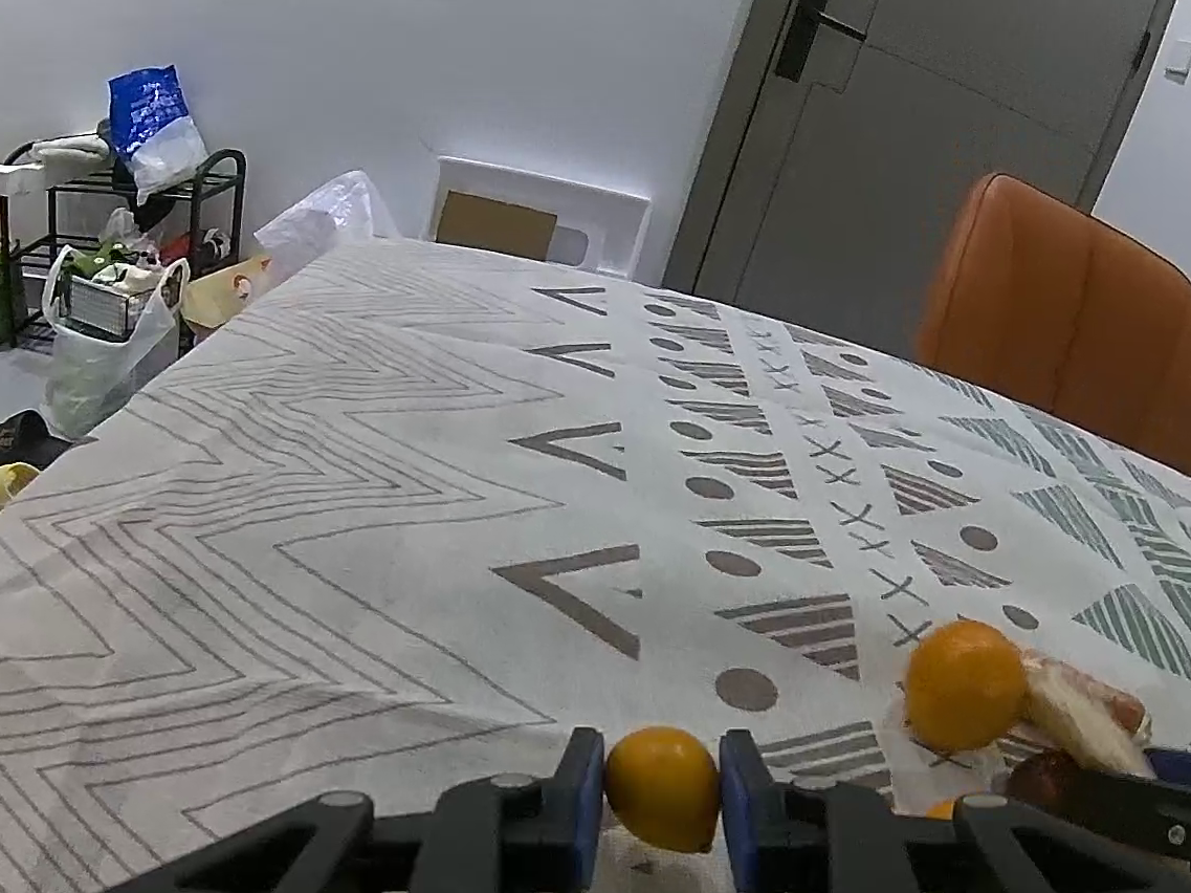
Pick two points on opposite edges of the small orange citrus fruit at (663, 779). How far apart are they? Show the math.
Physical span ≈ 2.2 cm
Endpoints: (663, 726), (663, 849)
Span in the image = 849 - 726 = 123 px
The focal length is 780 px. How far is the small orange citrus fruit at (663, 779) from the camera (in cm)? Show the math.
Distance from the camera = focal length × physical span / span in the image = 780 × 2.2 / 123 = 14.0 cm
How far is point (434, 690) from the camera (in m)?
0.184
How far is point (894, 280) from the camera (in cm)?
164.5
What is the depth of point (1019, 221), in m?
0.678
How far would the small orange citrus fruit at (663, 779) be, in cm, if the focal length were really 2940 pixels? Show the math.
Distance from the camera = focal length × physical span / span in the image = 2940 × 2.2 / 123 = 52.6 cm
